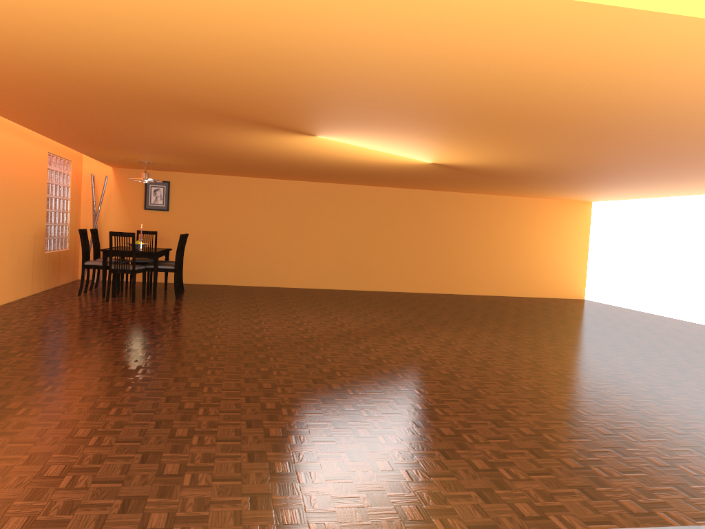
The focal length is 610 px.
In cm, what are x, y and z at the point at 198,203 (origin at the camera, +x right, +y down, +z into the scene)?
(-239, -95, 948)

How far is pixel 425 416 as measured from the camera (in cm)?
323

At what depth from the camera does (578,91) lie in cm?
305

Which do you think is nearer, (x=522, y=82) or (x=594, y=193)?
(x=522, y=82)

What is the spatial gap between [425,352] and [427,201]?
5474 millimetres

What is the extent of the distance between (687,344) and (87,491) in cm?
603

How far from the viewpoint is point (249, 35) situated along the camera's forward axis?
8.07 ft

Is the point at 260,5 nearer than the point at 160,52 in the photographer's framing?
Yes

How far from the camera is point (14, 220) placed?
6.49 m

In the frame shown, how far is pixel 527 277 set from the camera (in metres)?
10.6

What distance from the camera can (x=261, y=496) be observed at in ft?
7.07

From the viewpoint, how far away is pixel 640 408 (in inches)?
144

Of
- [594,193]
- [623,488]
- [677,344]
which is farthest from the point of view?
[594,193]

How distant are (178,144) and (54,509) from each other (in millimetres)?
4626

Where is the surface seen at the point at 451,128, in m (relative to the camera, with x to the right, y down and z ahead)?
(0.70, -0.96, 4.29)

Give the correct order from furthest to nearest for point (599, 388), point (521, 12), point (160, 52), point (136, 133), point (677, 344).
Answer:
point (677, 344)
point (136, 133)
point (599, 388)
point (160, 52)
point (521, 12)

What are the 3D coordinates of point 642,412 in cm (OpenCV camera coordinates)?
(169, 86, 355)

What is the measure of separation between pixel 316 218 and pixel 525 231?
3.63 meters

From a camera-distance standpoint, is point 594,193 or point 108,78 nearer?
point 108,78

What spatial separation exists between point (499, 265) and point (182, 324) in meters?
6.32

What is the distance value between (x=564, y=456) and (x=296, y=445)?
1199 millimetres

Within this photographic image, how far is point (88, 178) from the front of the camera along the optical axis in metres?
9.17

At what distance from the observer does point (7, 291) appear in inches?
251
